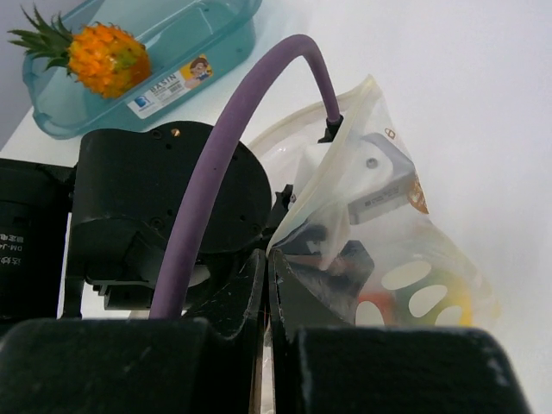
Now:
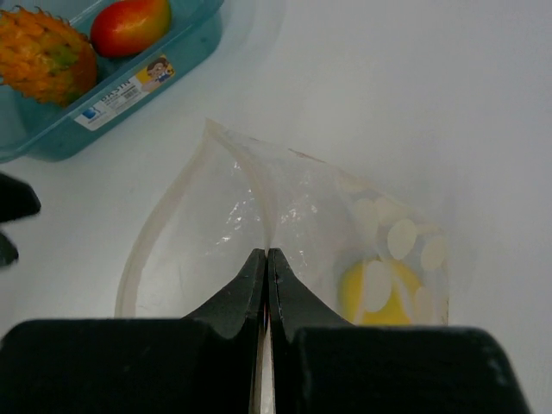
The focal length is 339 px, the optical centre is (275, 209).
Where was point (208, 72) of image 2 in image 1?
[240, 75]
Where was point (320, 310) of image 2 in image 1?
on the gripper
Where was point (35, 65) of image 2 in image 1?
[104, 64]
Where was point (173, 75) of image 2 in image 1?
[212, 75]
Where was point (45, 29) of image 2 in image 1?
[114, 37]
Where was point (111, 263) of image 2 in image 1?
hidden
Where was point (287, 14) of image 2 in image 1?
[311, 28]
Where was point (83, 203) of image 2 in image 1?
hidden
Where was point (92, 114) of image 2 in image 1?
[143, 103]
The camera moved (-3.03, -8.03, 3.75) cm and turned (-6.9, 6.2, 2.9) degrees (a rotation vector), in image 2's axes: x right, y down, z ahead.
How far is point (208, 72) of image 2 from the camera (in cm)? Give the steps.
Match in image 1: (240, 75)
Lens distortion: small
With the camera's turn undone = (240, 75) rotated by (6.9, -6.2, -2.9) degrees = (191, 25)
Disparity in y = 25 - 72 = -47 px
Pixels from centre = 25 - 209 = -184 px
Depth = (focal length * move down - pixels from centre * move ahead) / disparity = (339 * (-8.03) - (-184) * 3.75) / (-47) = (-2722.17 - (-690)) / (-47) = -2032.17 / (-47) = 43.2 cm
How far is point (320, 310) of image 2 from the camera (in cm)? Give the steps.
Match in image 1: it moves with the camera, so can't triangulate
Depth by eye: about 8.3 cm
